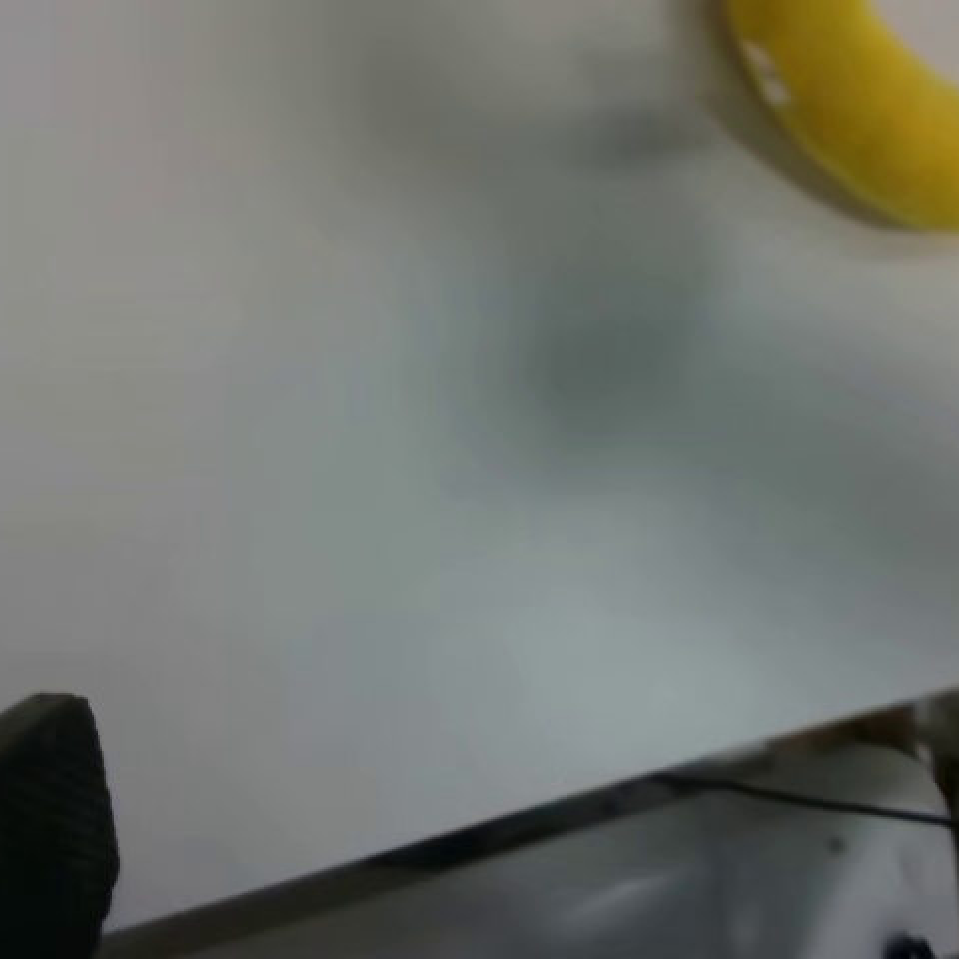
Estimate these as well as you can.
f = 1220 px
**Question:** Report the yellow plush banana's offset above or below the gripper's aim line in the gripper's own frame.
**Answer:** Up 7 millimetres.

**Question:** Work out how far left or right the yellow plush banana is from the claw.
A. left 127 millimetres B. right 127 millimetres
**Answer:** B

